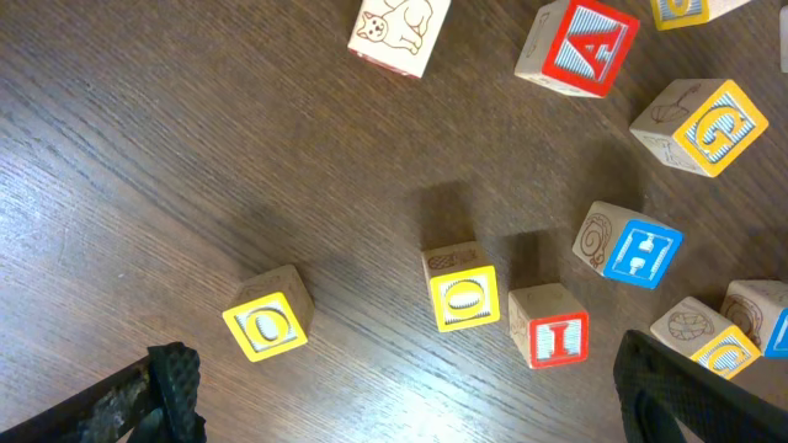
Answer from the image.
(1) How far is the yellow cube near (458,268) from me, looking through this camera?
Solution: 18.5 centimeters
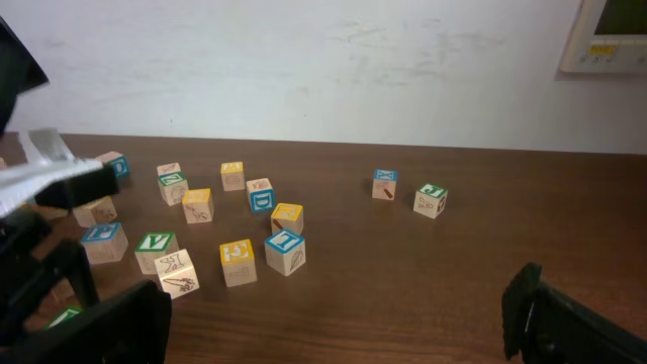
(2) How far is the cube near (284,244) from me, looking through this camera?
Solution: 32.7 centimeters
